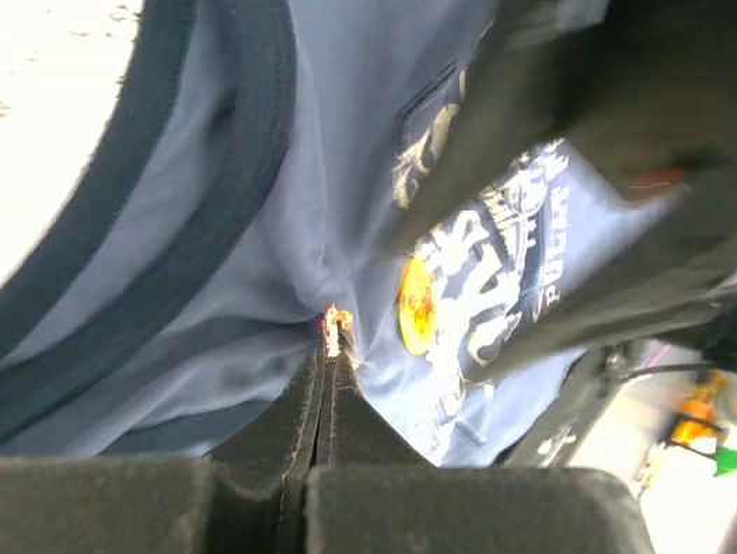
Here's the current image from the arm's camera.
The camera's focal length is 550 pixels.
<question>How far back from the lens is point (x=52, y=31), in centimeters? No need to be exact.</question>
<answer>~14 centimeters.</answer>
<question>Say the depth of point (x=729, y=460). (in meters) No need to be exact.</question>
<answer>~0.97 meters.</answer>
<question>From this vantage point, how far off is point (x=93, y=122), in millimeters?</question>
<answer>~148 millimeters.</answer>
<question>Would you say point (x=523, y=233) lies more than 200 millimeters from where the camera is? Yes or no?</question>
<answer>Yes.</answer>
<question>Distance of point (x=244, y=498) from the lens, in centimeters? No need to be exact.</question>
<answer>~4 centimeters.</answer>
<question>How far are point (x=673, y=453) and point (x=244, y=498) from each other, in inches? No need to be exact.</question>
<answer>~45 inches.</answer>
